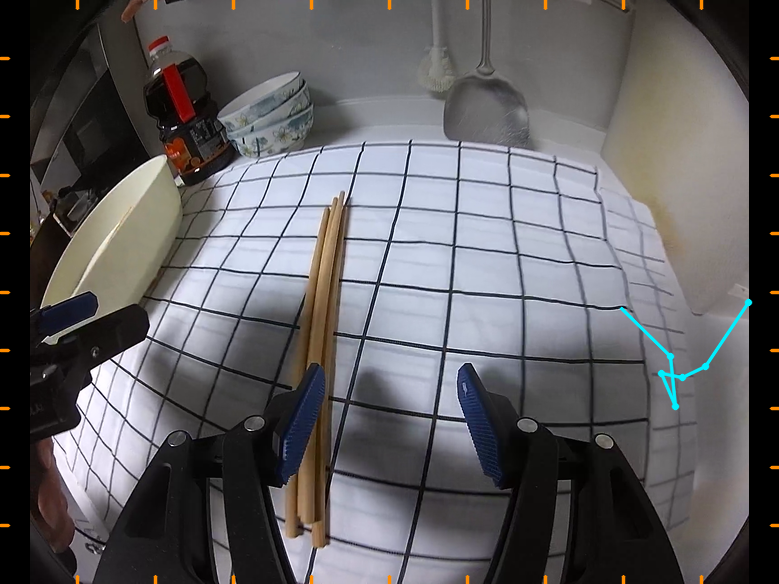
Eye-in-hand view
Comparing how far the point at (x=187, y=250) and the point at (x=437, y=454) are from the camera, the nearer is the point at (x=437, y=454).
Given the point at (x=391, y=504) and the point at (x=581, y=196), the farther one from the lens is the point at (x=581, y=196).
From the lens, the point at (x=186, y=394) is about 14.9 centimetres away.
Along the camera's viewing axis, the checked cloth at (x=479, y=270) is 17.8 centimetres out.
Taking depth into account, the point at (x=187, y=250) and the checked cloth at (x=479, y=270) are 27.8 centimetres apart.
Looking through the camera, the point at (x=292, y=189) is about 24.2 centimetres away.
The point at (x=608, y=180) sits 24.4 centimetres from the camera.
